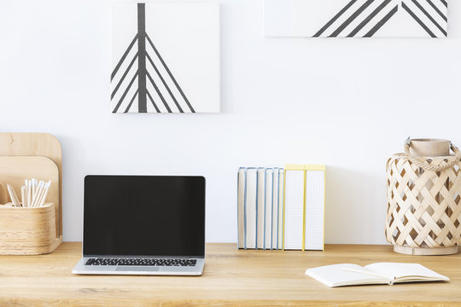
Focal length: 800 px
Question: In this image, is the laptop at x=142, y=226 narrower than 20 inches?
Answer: yes

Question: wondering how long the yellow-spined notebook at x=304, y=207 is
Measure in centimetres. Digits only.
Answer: 22.4

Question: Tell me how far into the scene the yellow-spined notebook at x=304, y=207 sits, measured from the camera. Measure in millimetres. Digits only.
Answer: 2134

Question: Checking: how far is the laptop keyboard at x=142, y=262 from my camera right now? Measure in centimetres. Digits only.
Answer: 200.3

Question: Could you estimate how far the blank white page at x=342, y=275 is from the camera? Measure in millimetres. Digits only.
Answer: 1892

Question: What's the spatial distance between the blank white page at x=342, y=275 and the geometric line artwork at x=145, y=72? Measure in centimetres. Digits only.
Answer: 78.2

